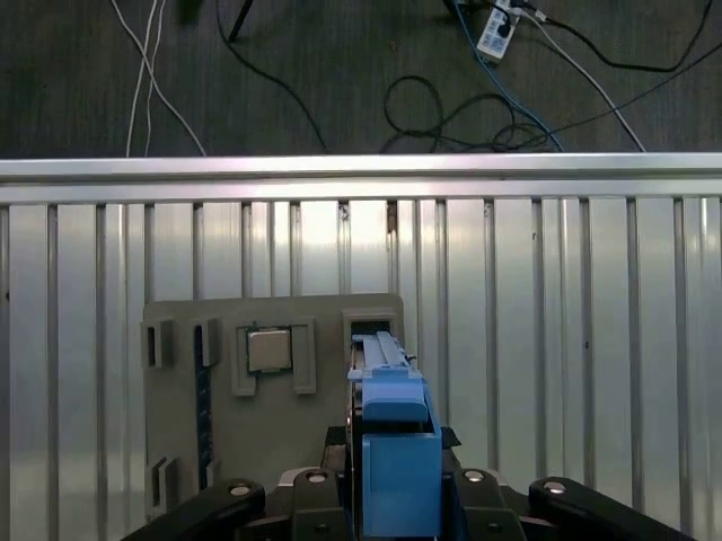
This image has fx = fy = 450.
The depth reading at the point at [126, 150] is 121.8cm.
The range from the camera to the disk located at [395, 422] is 12.6cm.
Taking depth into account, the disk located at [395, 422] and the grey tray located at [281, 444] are 25.8cm apart.
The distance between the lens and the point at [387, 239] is 37.4cm.
